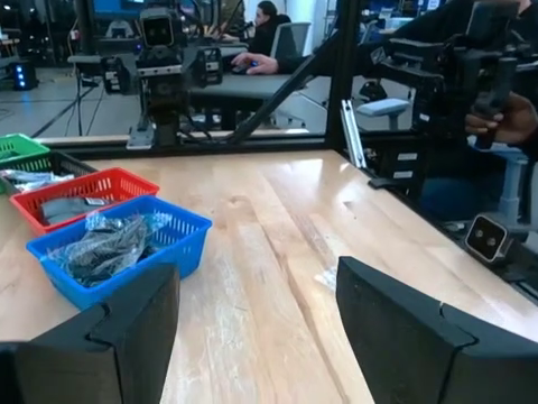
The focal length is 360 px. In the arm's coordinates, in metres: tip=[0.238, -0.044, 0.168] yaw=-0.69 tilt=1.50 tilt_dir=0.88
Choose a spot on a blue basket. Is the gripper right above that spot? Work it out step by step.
Blue basket: at (119, 253)
Where the gripper would land: below the picture
Offset right in the picture ≈ -0.109 m
Offset up in the picture ≈ 0.197 m
Picture right, in the arm's axes = (cos(yaw), sin(yaw)) = (cos(-0.69), sin(-0.69)) = (0.771, -0.637)
Picture up, in the arm's axes = (-sin(yaw), cos(yaw)) = (0.637, 0.771)
Move = offset right × picture right + offset up × picture up = -0.109 × (0.771, -0.637) + 0.197 × (0.637, 0.771) = (0.041, 0.221) m
Goal = tip + move = (0.238, -0.044) + (0.041, 0.221) = (0.279, 0.177) m
Length of the move = √(0.041² + 0.221²) = 0.225 m
Lined up (within 0.02 m)? 0.225 ≥ 0.02, so no
